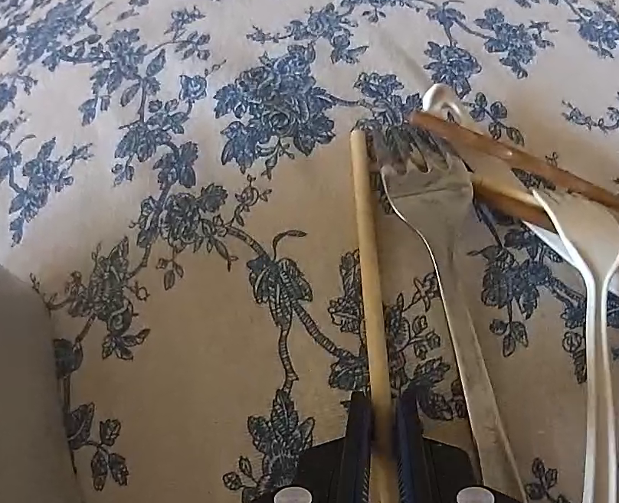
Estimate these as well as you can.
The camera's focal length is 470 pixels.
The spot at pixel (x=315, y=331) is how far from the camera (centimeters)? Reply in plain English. Approximately 14.0 cm.
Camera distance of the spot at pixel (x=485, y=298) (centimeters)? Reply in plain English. Roughly 13.7 cm from the viewpoint.
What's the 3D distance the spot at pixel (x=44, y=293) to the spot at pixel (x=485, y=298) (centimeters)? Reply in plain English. 15.9 cm
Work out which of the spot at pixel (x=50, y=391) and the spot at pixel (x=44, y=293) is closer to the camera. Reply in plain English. Looks like the spot at pixel (x=50, y=391).
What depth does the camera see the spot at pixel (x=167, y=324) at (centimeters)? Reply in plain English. About 14.7 cm.
